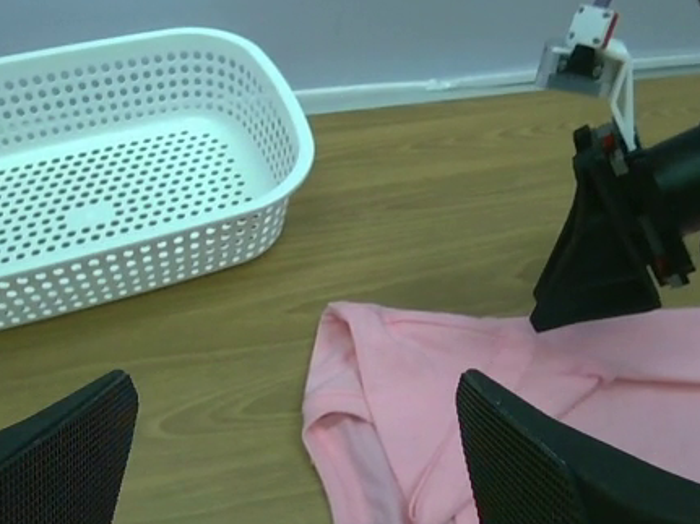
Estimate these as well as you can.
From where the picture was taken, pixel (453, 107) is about 0.67 m away.
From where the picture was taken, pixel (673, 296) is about 0.52 m away.
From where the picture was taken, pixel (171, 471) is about 0.40 m away.
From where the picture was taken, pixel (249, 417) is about 0.43 m away.
